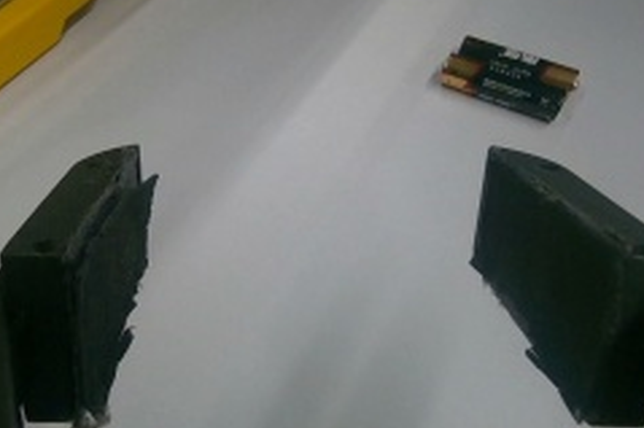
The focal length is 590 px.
1. Actual length of the battery at (505, 76), please.
4.9 centimetres
